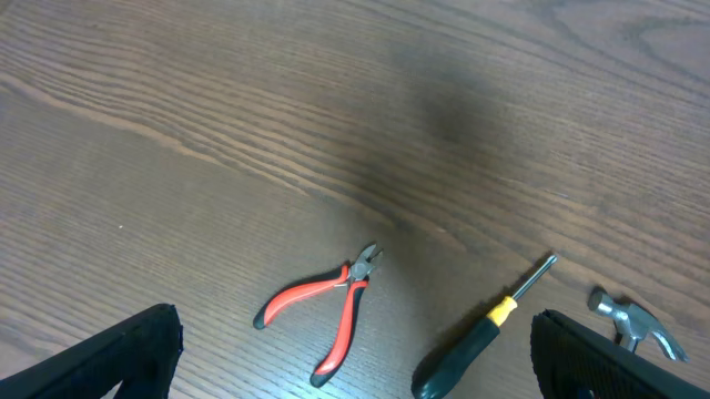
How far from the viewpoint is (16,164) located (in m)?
0.318

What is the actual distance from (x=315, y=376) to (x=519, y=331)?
0.510 ft

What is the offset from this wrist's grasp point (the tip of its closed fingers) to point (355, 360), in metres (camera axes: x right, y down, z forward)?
(-0.001, 0.086, 0.173)

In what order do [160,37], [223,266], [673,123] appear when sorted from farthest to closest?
[160,37], [673,123], [223,266]

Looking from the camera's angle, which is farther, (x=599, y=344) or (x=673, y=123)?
(x=673, y=123)

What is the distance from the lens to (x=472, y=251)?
0.941 ft

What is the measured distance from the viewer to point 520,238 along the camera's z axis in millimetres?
288

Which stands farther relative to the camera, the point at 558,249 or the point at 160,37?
the point at 160,37

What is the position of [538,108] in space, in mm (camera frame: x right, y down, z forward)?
(161, -82, 319)

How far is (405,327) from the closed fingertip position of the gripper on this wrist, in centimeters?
19.2

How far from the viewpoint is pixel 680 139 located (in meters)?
0.307

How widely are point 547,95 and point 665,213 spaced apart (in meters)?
0.135

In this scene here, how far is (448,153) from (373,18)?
0.157 meters

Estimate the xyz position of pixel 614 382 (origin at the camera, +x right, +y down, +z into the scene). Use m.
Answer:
(0.047, 0.034, 0.066)

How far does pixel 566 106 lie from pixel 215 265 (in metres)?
0.330

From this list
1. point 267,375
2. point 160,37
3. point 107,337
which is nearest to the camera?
point 107,337

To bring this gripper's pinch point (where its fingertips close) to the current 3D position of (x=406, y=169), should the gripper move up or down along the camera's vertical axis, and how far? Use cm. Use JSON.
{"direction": "up", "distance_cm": 6.0}

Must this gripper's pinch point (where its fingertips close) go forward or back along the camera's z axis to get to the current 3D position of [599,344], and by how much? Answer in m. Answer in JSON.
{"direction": "back", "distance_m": 0.022}

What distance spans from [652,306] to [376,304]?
0.211 meters

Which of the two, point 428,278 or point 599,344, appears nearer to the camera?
point 599,344

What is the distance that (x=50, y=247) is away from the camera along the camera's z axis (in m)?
0.297

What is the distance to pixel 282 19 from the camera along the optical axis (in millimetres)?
353

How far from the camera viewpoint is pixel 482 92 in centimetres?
32.5

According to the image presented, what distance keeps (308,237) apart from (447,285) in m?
0.116

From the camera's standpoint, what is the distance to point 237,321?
0.278 metres

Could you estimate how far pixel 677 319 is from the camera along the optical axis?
269mm

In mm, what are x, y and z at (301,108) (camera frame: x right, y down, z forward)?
(-51, -83, 325)
